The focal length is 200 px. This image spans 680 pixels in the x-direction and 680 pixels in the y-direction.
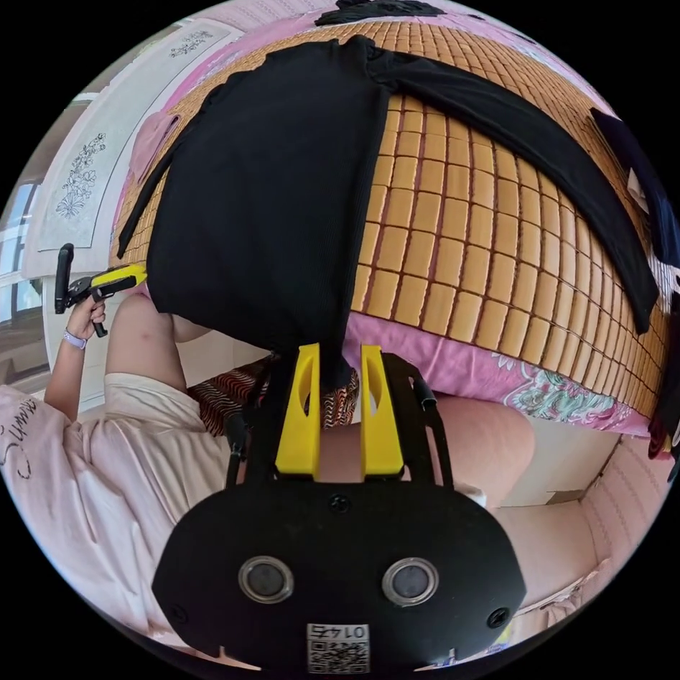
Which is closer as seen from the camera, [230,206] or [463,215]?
[463,215]

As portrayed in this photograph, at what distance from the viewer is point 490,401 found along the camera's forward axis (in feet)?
0.549

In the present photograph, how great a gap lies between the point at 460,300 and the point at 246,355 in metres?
0.974

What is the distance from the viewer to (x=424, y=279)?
0.474 feet

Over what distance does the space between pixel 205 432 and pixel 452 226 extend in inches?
16.61

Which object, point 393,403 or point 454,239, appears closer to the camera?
point 393,403

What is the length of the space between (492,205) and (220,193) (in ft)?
0.923

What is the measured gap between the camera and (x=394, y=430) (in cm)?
6.7

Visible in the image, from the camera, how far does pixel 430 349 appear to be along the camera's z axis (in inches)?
6.17

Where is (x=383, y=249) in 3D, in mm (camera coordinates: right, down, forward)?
(36, -74, 153)

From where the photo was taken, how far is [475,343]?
13.9 centimetres

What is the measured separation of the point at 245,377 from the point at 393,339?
15.89 inches

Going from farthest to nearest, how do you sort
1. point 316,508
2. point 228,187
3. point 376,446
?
point 228,187 > point 376,446 > point 316,508

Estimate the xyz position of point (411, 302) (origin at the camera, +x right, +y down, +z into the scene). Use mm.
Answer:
(56, -29, 150)

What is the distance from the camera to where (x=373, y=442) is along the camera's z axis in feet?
0.207

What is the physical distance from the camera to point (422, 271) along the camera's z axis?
5.69 inches

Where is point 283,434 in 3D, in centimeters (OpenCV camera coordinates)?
(-2.0, 3.4, 6.6)

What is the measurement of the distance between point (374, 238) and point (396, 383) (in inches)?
4.89

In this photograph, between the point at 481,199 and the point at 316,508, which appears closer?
the point at 316,508

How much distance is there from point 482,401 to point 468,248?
0.146 metres

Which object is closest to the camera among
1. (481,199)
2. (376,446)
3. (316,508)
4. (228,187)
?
(316,508)

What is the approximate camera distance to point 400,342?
0.541ft

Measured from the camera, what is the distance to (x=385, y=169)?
0.142 metres
